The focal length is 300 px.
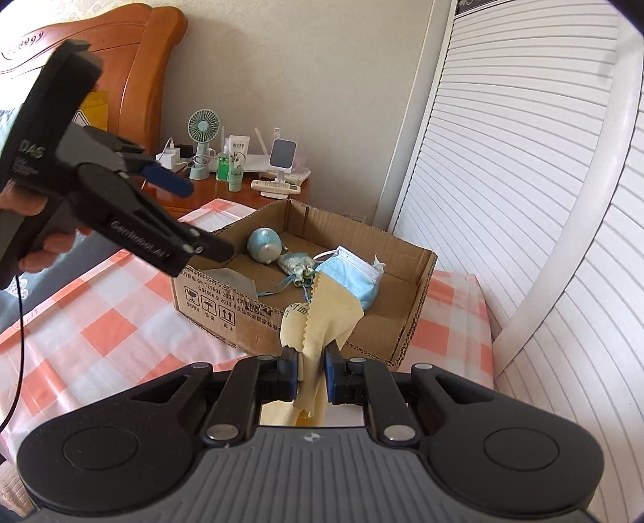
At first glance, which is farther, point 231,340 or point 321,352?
point 231,340

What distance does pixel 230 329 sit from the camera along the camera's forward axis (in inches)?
11.68

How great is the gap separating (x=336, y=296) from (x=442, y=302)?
13.93 inches

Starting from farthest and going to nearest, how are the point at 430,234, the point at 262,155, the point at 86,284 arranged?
1. the point at 262,155
2. the point at 430,234
3. the point at 86,284

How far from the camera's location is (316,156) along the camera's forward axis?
39.42 inches

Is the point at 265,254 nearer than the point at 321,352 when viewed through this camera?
No

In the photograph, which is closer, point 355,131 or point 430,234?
point 430,234

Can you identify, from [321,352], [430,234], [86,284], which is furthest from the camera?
[430,234]

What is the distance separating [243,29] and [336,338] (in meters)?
1.053

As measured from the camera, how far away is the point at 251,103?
0.886 meters

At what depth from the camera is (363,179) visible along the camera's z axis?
1.046 meters

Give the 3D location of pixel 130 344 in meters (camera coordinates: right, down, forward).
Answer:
(-0.201, 0.076, 0.283)

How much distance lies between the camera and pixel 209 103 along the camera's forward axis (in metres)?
0.876

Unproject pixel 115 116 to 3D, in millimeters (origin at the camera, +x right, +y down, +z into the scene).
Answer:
(-613, -499, 689)

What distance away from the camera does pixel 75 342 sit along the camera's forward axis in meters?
0.261

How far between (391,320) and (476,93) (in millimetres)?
609

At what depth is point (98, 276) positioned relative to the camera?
0.346m

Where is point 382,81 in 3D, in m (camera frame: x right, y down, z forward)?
(0.235, -0.647, 0.830)

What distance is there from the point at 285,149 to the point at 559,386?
0.792 metres

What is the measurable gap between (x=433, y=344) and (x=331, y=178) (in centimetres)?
82.2

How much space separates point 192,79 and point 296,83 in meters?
0.363

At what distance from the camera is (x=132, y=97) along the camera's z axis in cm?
66.8

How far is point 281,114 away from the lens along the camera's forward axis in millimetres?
910
